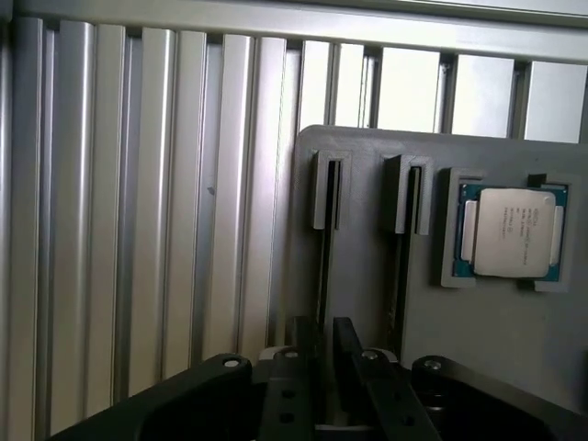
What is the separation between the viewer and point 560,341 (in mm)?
189

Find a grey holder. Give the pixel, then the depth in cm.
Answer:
(368, 152), 18.0 cm

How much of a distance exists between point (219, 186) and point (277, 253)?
0.149 ft

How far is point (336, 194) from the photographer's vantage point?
0.509 ft

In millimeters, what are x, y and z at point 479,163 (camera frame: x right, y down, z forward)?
(94, -31, 182)

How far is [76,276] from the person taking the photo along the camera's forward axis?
185 mm

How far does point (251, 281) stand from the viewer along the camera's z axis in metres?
0.19

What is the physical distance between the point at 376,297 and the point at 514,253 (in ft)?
0.23

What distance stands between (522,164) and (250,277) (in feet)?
0.49

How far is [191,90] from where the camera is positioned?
182 millimetres

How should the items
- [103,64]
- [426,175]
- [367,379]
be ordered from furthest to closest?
1. [103,64]
2. [426,175]
3. [367,379]

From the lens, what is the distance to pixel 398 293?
6.90 inches

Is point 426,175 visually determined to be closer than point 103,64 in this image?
Yes

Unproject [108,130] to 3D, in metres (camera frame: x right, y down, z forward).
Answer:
(-0.093, -0.048, 0.182)

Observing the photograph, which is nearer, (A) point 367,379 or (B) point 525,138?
(A) point 367,379

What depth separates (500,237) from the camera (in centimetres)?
17.1

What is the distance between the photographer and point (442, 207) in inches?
6.99

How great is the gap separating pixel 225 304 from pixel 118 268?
5.9 cm

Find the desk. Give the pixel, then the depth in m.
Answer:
(138,201), 0.184 m
